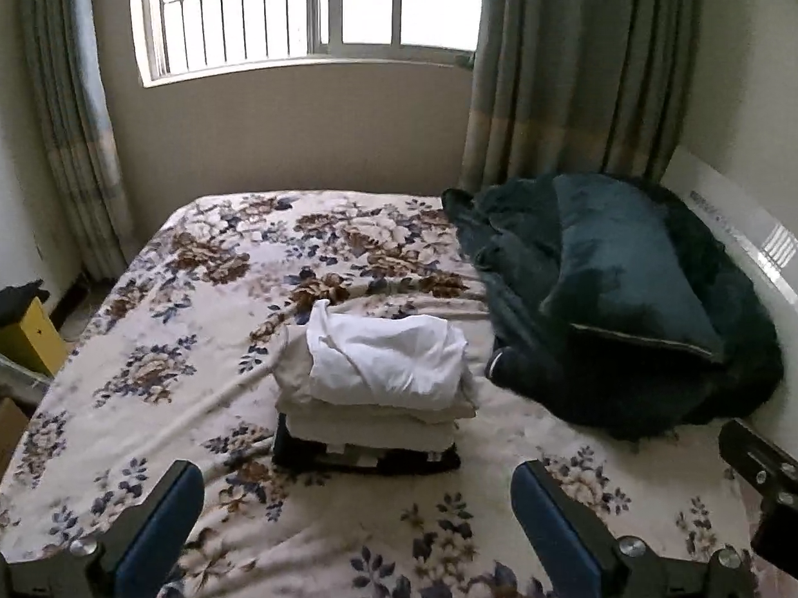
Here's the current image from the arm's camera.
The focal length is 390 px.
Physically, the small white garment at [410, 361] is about 9 inches in length.
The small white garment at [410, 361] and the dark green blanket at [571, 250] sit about 21 inches from each other.
